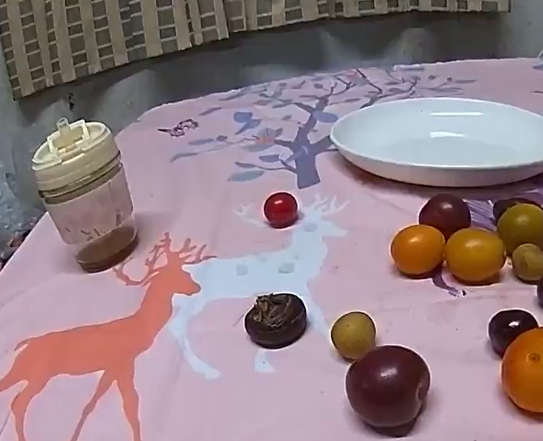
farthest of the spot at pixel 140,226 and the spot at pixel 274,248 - The spot at pixel 140,226.
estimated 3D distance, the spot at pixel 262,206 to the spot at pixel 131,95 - 1.094 m.
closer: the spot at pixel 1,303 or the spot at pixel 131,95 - The spot at pixel 1,303.
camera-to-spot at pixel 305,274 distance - 0.352 m.
